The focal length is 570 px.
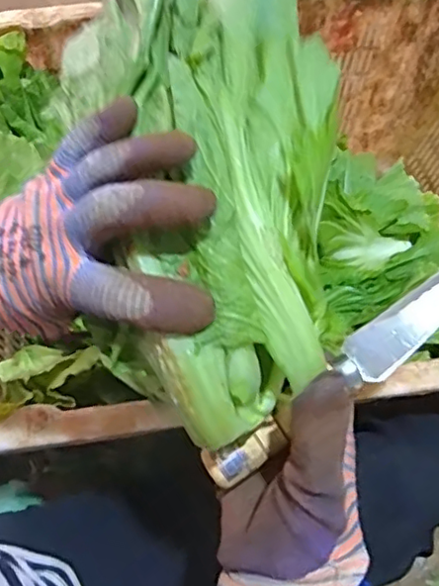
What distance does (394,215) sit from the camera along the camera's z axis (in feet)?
2.41

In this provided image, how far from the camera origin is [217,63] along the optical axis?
305 millimetres

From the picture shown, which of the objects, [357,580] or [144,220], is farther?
[357,580]

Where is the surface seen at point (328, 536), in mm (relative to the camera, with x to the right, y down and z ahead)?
(48, 104, 283)

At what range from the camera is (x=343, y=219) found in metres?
0.70

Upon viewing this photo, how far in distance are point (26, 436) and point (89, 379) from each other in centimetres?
8.0

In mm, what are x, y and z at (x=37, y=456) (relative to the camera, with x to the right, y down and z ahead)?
(-248, 213, 821)

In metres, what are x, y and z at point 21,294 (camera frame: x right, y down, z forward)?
(-0.098, -0.001, 0.285)

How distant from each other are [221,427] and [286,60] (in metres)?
0.20

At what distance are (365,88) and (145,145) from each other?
2.123ft

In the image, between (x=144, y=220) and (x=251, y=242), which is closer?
(x=144, y=220)

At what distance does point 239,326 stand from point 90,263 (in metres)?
0.07

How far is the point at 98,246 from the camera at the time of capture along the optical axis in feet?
0.91

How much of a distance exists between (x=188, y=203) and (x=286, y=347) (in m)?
0.08

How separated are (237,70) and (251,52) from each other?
1.7 cm

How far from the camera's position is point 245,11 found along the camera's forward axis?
329 millimetres

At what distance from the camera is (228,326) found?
266mm

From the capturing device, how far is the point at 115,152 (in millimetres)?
259

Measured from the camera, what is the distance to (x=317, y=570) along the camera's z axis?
11.42 inches

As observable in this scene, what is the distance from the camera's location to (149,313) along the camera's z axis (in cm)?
25.6
